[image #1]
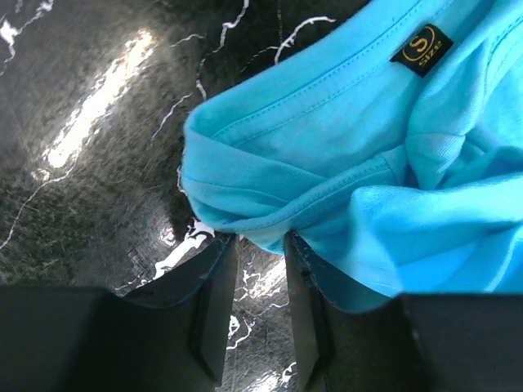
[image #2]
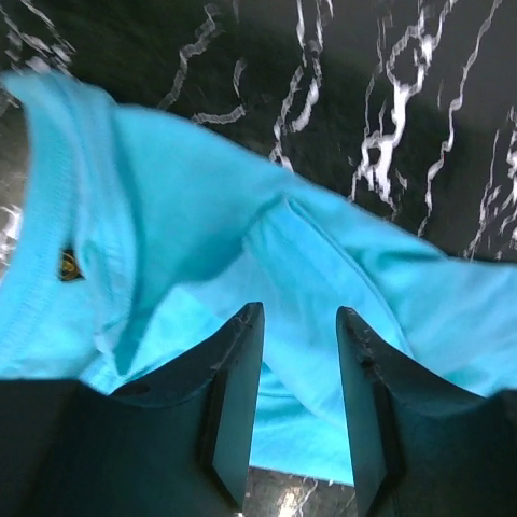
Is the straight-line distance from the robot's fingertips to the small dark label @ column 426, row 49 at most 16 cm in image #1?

Yes

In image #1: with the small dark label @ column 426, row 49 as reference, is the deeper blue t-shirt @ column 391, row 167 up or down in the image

Down

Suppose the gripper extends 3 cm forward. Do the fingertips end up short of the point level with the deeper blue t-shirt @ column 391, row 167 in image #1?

No

